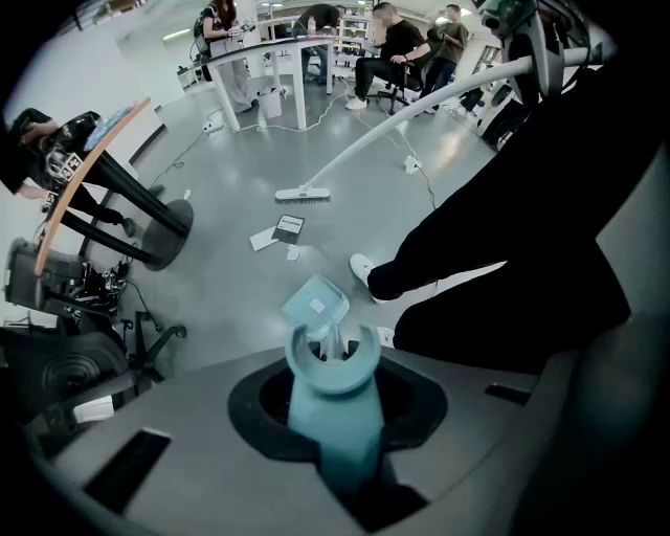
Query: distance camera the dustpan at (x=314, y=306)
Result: approximately 77.6 centimeters
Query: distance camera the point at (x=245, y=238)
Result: approximately 87.0 centimeters
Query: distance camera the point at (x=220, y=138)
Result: approximately 113.5 centimeters
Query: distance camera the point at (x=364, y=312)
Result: approximately 80.5 centimeters
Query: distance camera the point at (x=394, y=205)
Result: approximately 98.9 centimeters
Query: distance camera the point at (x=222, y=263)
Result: approximately 82.1 centimeters
